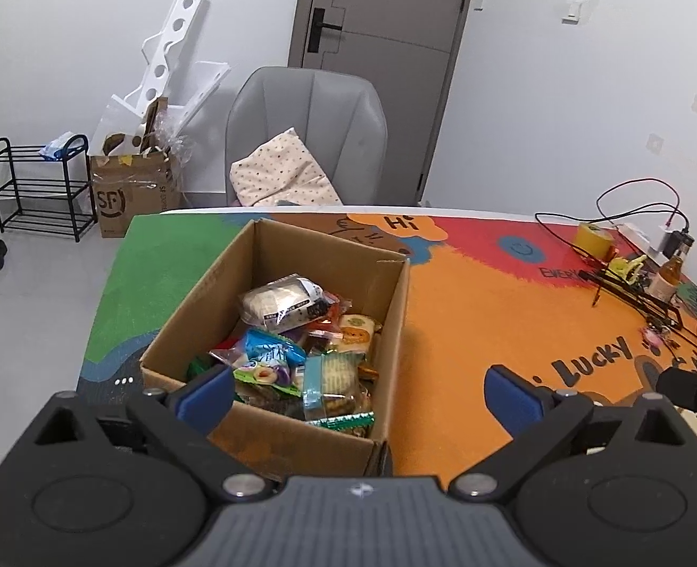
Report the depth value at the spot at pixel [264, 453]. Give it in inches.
9.3 in or so.
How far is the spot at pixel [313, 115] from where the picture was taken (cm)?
Somewhere near 113.9 cm.
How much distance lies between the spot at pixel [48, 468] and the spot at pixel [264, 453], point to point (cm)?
Around 19.8 cm.
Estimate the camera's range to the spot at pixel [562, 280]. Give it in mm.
It's about 605 mm away.
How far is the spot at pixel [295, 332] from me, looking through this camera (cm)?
34.7 cm, roughly.
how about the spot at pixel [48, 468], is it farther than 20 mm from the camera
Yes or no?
yes
